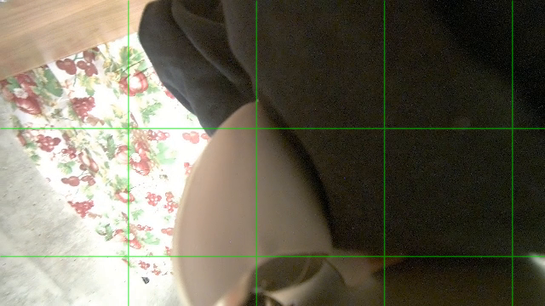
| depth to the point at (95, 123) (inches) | 22 |
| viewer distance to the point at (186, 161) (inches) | 24 |
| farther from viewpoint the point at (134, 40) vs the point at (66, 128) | point at (66, 128) |
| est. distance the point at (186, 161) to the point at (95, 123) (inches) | 11 |
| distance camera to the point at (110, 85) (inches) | 20 |
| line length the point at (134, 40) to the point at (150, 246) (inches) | 28 |
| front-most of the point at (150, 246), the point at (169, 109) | point at (169, 109) |
